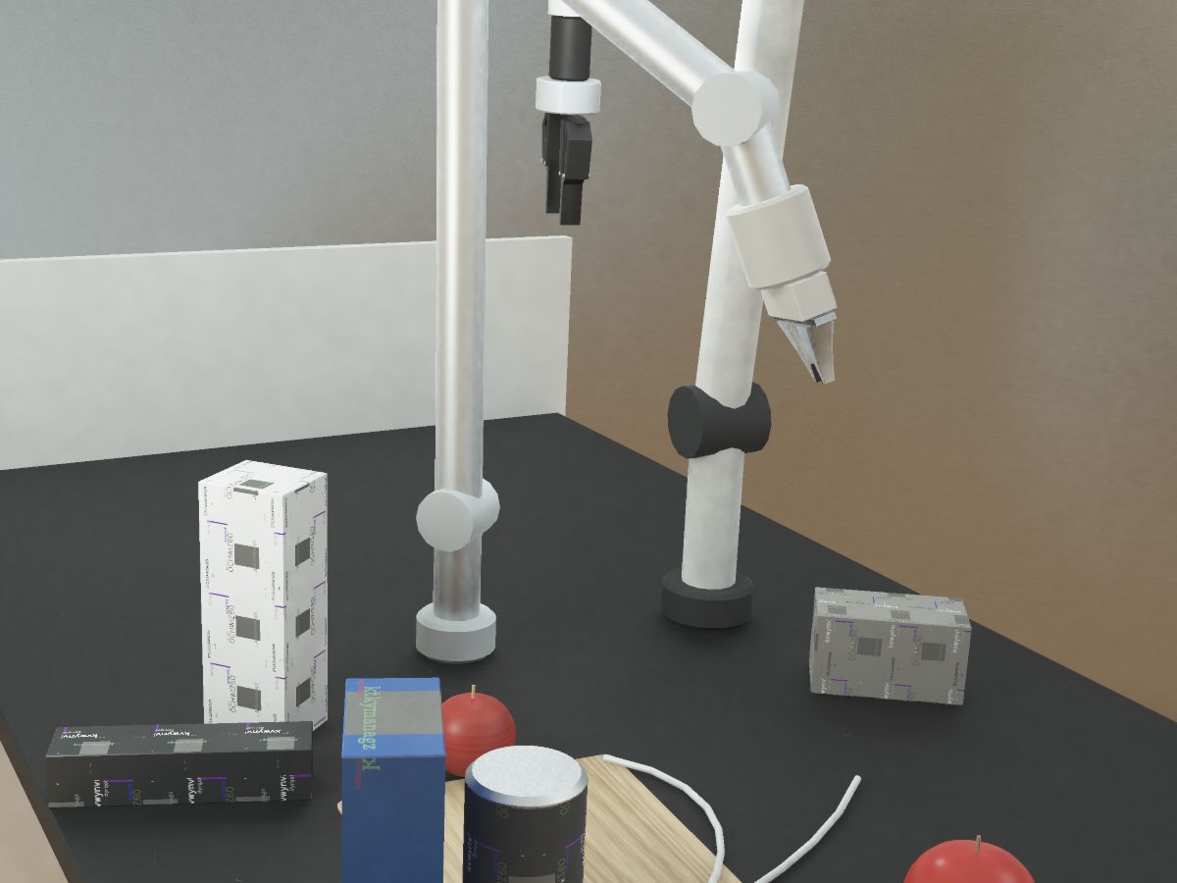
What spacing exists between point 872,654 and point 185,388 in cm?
97.3

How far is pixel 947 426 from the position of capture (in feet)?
11.577

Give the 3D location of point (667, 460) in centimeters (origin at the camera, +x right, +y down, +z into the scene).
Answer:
(19.4, 4.7, 398.9)

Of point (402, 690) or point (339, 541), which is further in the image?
point (339, 541)

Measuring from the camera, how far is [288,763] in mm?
1146

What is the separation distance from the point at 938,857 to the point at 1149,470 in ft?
8.195

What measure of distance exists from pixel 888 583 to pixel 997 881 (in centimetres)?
69.5

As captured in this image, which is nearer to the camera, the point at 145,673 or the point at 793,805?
the point at 793,805

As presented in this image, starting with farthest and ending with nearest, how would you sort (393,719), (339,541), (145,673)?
(339,541) → (145,673) → (393,719)

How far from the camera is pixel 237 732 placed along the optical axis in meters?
1.165

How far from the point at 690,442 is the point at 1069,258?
207.4cm

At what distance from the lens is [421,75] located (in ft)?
13.817

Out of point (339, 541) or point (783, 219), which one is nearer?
point (783, 219)

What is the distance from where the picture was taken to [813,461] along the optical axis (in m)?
3.745

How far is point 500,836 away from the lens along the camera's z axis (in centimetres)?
94.9

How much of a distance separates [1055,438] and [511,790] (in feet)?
8.703

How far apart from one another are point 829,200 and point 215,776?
2.689 meters

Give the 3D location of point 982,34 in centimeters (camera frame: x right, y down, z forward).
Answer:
(80.5, -83.1, 331.4)

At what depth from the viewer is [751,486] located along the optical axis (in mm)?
3858

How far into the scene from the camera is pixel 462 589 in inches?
54.77

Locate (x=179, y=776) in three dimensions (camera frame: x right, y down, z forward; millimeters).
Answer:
(-287, 235, 1136)

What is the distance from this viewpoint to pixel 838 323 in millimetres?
3638

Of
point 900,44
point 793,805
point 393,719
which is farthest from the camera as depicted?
point 900,44
